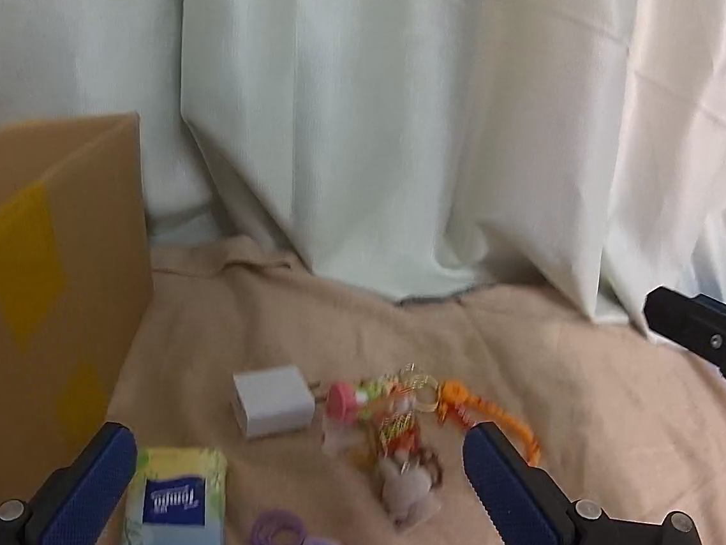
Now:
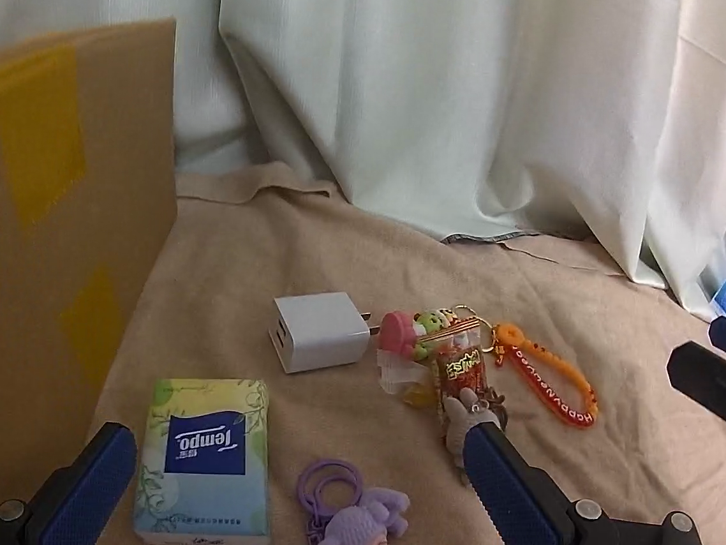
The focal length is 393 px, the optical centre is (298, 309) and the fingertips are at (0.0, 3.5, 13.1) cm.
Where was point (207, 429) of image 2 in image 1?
[175, 489]
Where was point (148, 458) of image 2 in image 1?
[130, 510]
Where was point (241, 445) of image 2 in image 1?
[202, 503]
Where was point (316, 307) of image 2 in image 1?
[269, 381]
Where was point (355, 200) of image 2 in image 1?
[315, 268]
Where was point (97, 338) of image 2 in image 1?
[85, 413]
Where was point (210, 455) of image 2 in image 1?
[177, 511]
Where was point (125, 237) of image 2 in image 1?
[104, 324]
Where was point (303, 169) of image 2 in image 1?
[266, 240]
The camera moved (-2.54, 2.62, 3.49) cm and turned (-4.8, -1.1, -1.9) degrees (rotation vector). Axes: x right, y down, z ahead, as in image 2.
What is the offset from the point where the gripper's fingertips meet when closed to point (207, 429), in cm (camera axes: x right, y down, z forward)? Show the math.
Match in image 1: (175, 489)
Lens distortion: too large to triangulate
Estimated depth ≈ 15.5 cm
Right of the camera ≈ -3.8 cm
Down from the camera ≈ 5.0 cm
From the fingertips = (right, down, depth) − fingertips = (-3.8, 5.0, 15.5) − (0.0, 3.5, 13.1) = (-3.8, 1.5, 2.4) cm
Is that point where the fingertips would close? no
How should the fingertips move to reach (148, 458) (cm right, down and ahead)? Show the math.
Match in image 1: (130, 510)
Lens distortion: too large to triangulate
Estimated depth ≈ 14.2 cm
Right of the camera ≈ -6.0 cm
Down from the camera ≈ 6.0 cm
From the fingertips = (right, down, depth) − fingertips = (-6.0, 6.0, 14.2) − (0.0, 3.5, 13.1) = (-6.0, 2.5, 1.1) cm
Is that point where the fingertips would close? no
